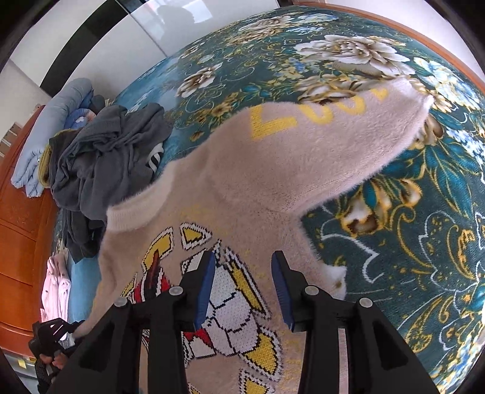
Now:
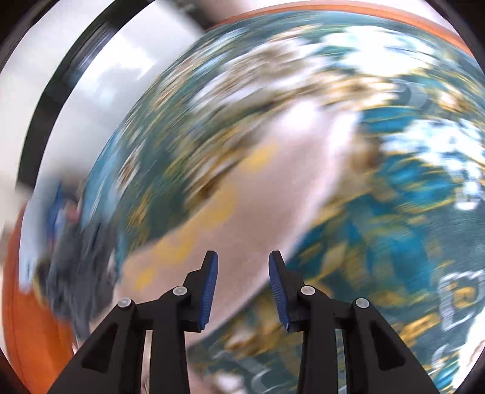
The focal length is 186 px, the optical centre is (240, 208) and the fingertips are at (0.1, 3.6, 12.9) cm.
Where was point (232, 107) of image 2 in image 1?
[339, 64]
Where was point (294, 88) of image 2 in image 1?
[393, 76]
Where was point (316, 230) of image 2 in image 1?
[409, 151]
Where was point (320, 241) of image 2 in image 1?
[411, 158]
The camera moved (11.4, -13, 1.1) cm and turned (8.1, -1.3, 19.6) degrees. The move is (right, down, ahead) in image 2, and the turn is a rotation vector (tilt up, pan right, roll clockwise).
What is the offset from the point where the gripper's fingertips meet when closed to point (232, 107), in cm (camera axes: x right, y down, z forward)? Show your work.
Same point in image 1: (339, 64)
Lens distortion: too large to triangulate
Depth by eye ≈ 26.9 cm
Right of the camera ≈ -1.4 cm
Down from the camera ≈ -16.3 cm
From the fingertips = (right, down, depth) − fingertips = (-1.4, -16.3, 26.9) − (0.1, 3.6, 12.9) = (-1.5, -19.9, 14.0) cm
If I closed now, would that point be between the fingertips? no
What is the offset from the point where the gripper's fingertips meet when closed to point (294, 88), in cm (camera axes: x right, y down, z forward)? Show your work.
Same point in image 1: (393, 76)
Lens distortion: too large to triangulate
Depth by eye ≈ 20.6 cm
Right of the camera ≈ 7.3 cm
Down from the camera ≈ -16.3 cm
From the fingertips = (right, down, depth) − fingertips = (7.3, -16.3, 20.6) − (0.1, 3.6, 12.9) = (7.2, -19.9, 7.7) cm
If I closed now, would that point be between the fingertips? no
